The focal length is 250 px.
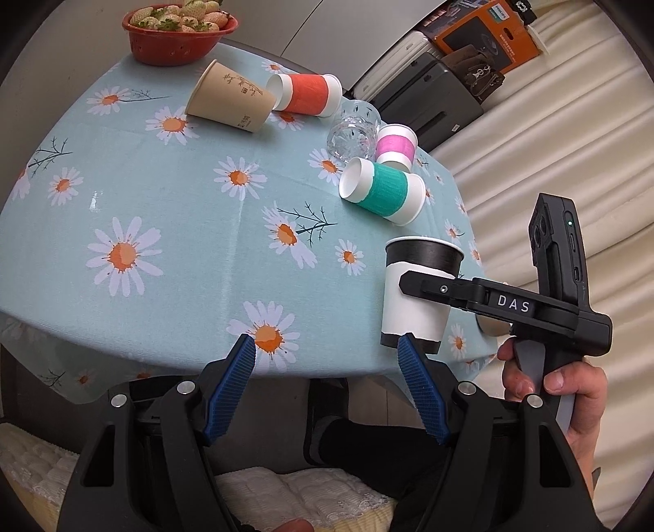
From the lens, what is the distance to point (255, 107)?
0.702 ft

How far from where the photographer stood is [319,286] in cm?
24.0

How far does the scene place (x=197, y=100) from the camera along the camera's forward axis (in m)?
0.181

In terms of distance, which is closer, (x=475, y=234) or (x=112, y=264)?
(x=112, y=264)

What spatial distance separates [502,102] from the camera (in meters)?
0.837

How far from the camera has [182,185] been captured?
0.189 metres

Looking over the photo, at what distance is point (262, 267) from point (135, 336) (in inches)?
4.72

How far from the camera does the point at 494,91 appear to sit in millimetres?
879

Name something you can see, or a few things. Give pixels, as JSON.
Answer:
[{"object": "cream curtain", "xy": [563, 143]}, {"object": "box", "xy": [482, 37]}]

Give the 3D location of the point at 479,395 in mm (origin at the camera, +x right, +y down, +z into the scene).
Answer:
(52, 42, 68)

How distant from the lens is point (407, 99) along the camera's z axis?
3.155 feet

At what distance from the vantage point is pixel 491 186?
95.4cm

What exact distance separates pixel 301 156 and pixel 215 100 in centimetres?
13.1

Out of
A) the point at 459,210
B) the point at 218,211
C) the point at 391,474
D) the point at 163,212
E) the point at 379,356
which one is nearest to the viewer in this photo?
the point at 163,212

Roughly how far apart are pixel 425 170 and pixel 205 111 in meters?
0.475

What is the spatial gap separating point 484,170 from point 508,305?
118.2 centimetres

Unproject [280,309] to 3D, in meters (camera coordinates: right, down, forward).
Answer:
(-0.041, 0.029, 0.209)
